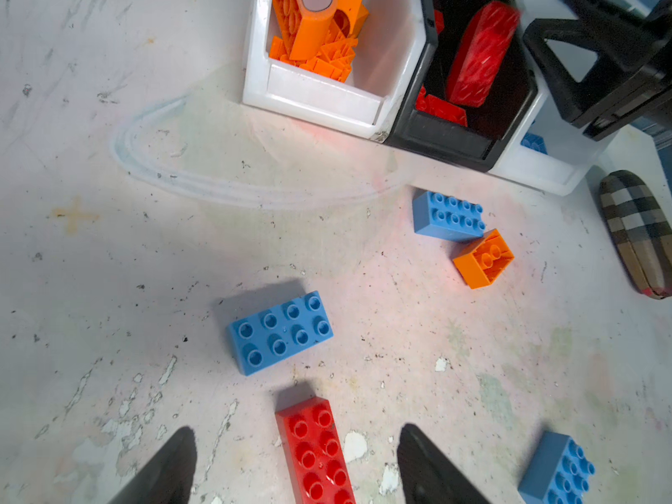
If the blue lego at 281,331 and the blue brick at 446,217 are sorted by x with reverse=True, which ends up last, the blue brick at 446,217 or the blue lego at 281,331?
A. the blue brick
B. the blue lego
B.

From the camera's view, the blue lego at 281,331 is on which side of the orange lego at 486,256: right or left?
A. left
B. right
A.

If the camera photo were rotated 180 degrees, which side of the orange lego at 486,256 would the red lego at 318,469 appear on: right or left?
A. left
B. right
B.

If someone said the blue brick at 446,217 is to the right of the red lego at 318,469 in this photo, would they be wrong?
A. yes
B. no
B.

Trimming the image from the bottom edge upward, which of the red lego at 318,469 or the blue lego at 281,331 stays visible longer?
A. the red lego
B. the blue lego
B.

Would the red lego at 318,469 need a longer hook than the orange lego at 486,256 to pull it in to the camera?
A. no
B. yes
A.

